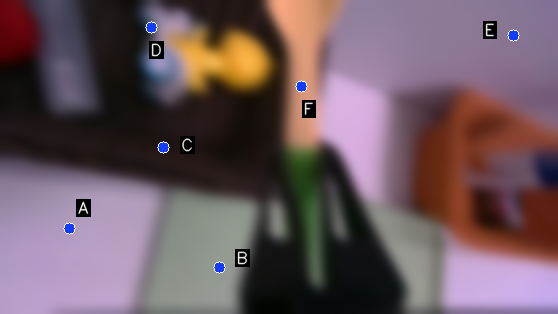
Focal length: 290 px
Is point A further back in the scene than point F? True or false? True.
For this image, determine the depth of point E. 279 millimetres.
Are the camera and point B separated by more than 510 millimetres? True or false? False.
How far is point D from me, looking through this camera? 264 millimetres.
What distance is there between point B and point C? 137 millimetres.
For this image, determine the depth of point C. 257 millimetres.
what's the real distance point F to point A 255 millimetres.
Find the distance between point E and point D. 350 millimetres.
